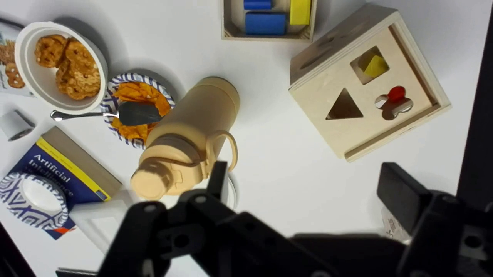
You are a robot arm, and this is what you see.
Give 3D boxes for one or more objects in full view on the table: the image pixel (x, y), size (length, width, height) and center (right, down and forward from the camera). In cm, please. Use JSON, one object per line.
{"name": "wooden shape sorter box", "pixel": [366, 82], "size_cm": [14.4, 14.3, 15.1], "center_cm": [15.5, -8.4, 40.6]}
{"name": "white bowl", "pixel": [40, 80], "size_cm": [15.0, 14.3, 5.6], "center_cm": [-31.4, -12.8, 50.5]}

